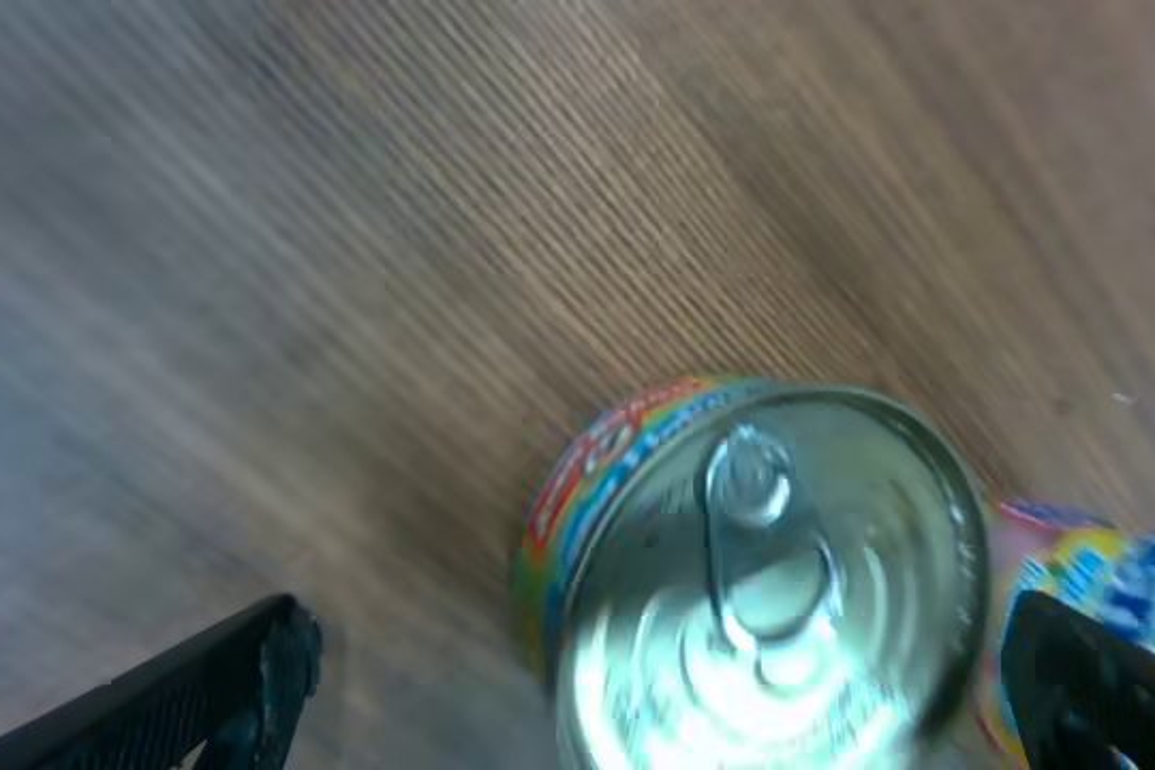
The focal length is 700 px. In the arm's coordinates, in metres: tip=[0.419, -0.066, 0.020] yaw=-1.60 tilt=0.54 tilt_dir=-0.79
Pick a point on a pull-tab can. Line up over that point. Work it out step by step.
Pull-tab can: pixel (756, 578)
Spot straight below the gripper: (584, 559)
Offset right in the picture ≈ 0.017 m
Offset up in the picture ≈ 0.005 m (measured parallel to the ground, though from here the point appears below the landing spot)
Picture right, in the arm's axes = (cos(yaw), sin(yaw)) = (cos(-1.60), sin(-1.60)) = (-0.029, -1.000)
Picture up, in the arm's axes = (-sin(yaw), cos(yaw)) = (1.000, -0.029)
Move = offset right × picture right + offset up × picture up = 0.017 × (-0.029, -1.000) + 0.005 × (1.000, -0.029) = (0.005, -0.017) m
Goal = tip + move = (0.419, -0.066) + (0.005, -0.017) = (0.424, -0.083) m
Distance to move = √(0.005² + (-0.017)²) = 0.018 m
Lined up to begin with (within 0.02 m)? 0.018 < 0.02, so yes
